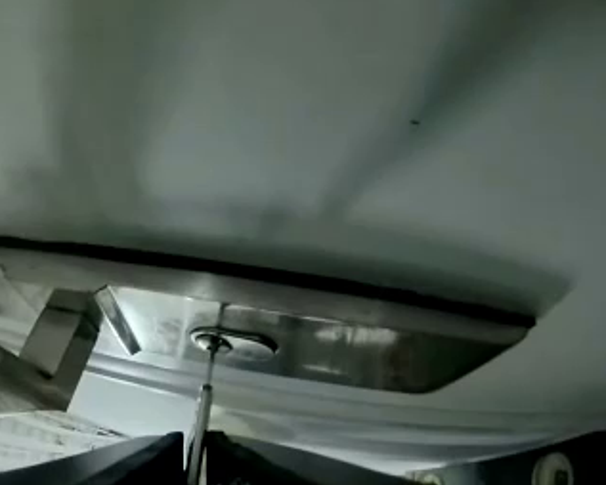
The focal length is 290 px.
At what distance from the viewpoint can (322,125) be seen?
7.0cm

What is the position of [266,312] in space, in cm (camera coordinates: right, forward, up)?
(-1.2, 10.4, -2.5)

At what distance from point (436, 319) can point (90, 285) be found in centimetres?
13.7

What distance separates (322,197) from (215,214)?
32 mm

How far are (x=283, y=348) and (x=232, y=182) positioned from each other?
8.5 centimetres

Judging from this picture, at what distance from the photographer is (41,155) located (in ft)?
0.21

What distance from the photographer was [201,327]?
0.391 feet

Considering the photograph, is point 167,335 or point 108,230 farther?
point 167,335

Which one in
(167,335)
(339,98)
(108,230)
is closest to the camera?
(339,98)

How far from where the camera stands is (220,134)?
6.9 centimetres

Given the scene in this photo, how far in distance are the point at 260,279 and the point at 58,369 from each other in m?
0.09

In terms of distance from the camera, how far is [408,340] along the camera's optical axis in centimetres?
13.4

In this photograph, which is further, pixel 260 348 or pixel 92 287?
pixel 260 348

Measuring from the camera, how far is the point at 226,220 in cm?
8.9

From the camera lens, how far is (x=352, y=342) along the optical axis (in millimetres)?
132

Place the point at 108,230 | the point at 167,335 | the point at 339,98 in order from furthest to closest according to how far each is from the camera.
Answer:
the point at 167,335 > the point at 108,230 > the point at 339,98

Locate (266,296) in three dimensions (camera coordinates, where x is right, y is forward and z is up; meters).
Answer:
(-0.012, 0.103, -0.019)

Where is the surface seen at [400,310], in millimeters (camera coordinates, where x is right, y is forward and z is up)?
(38, 112, -24)

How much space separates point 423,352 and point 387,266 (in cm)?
6.5

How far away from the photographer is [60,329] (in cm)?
9.4

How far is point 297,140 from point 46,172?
0.08 m

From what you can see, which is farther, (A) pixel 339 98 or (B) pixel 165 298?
(B) pixel 165 298

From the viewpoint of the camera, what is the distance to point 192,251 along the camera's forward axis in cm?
9.8
